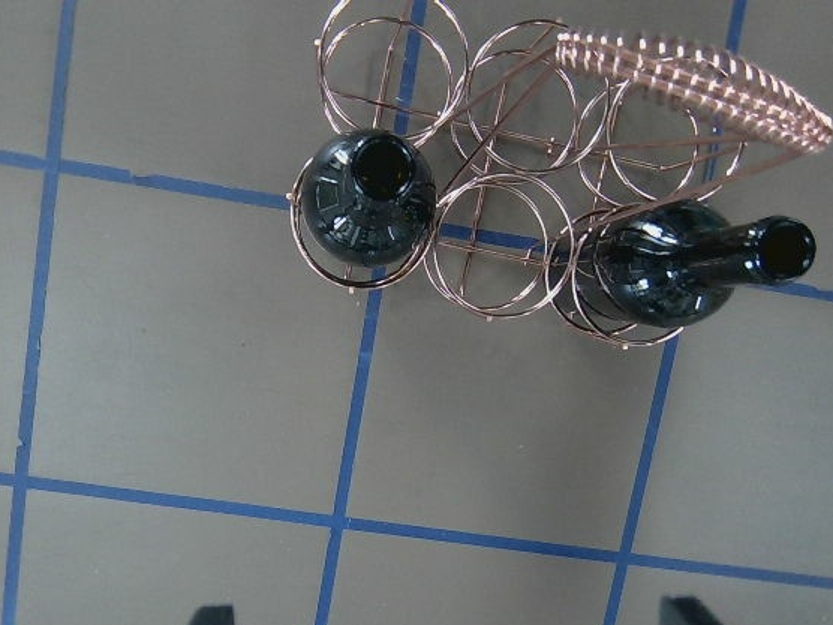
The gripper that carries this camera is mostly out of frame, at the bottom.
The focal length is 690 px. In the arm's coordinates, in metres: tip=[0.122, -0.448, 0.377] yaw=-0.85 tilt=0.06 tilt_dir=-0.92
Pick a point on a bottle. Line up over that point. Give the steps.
Bottle: pixel (369, 186)
Spot straight below the gripper: (378, 387)
Offset right in the image ~ -0.012 m
Offset up in the image ~ 0.115 m
Image right, in the arm's axes = (cos(yaw), sin(yaw)) = (cos(-0.85), sin(-0.85)) = (0.660, -0.751)
Image up, in the arm's axes = (-sin(yaw), cos(yaw)) = (0.751, 0.660)
Move = offset right * image right + offset up * image up = -0.012 * (0.660, -0.751) + 0.115 * (0.751, 0.660) = (0.078, 0.085) m
New position = tip + move = (0.122, -0.448) + (0.078, 0.085) = (0.200, -0.363) m
Length of the move = sqrt(0.078**2 + 0.085**2) = 0.115 m
Lined up before moving (within 0.02 m)? 0.115 >= 0.02, so no
